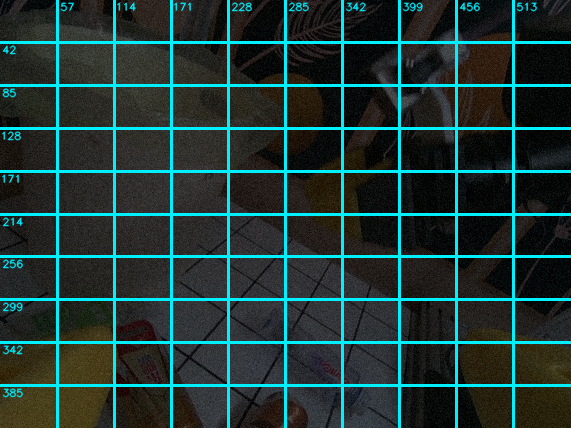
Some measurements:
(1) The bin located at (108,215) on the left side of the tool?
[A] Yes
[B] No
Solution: A
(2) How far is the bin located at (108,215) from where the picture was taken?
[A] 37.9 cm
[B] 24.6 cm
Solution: A
